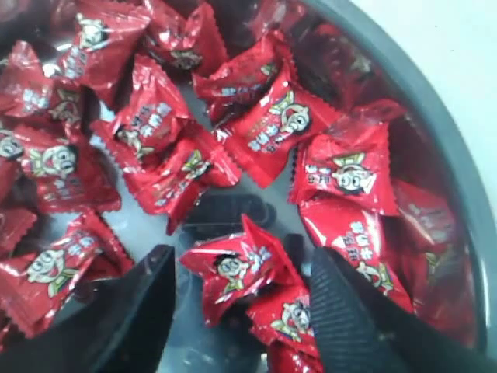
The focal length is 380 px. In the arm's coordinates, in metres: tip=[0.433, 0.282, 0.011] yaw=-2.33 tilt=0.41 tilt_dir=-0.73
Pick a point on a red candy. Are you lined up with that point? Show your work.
Red candy: at (111, 29)
Going straight down, the gripper lands at: (245, 267)
Gap right in the image: about -0.047 m
Gap up in the image: about 0.078 m
Image right, in the arm's axes = (cos(yaw), sin(yaw)) = (cos(-2.33), sin(-2.33)) = (-0.688, -0.725)
Image up, in the arm's axes = (-sin(yaw), cos(yaw)) = (0.725, -0.688)
Move = gap right * image right + gap up * image up = -0.047 * (-0.688, -0.725) + 0.078 * (0.725, -0.688) = (0.089, -0.020) m
Goal = tip + move = (0.433, 0.282) + (0.089, -0.020) = (0.522, 0.262) m
Length of the move = sqrt(0.089^2 + (-0.020)^2) = 0.091 m
Lined up (within 0.02 m)? 0.091 >= 0.02, so no
